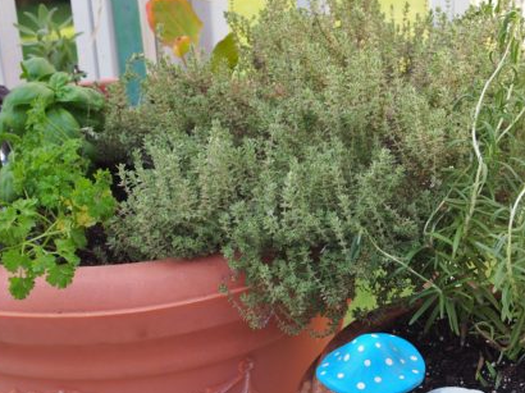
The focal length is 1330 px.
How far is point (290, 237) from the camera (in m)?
1.03
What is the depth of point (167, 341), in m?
1.07
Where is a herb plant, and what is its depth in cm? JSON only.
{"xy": [323, 144], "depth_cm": 107.9}
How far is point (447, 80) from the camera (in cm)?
112.9
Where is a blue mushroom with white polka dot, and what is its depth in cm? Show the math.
Location: (373, 375)
Edge pixels: (331, 352), (407, 392)
Span in pixels = √((407 − 331)² + (392 − 352)²) = 86 px
True span ≈ 6.2 cm
Depth = focal length × true span ÷ span in pixels = 1330 × 6.2 ÷ 86 = 95.9 cm
